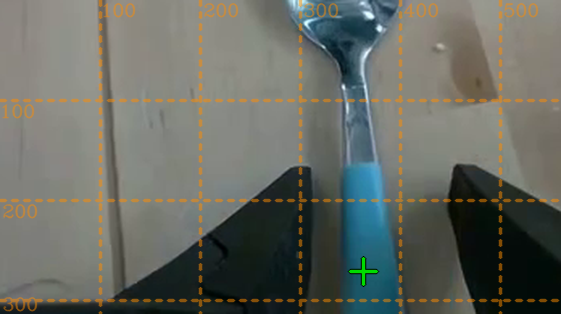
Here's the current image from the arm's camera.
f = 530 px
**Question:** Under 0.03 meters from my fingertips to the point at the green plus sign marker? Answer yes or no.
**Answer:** yes

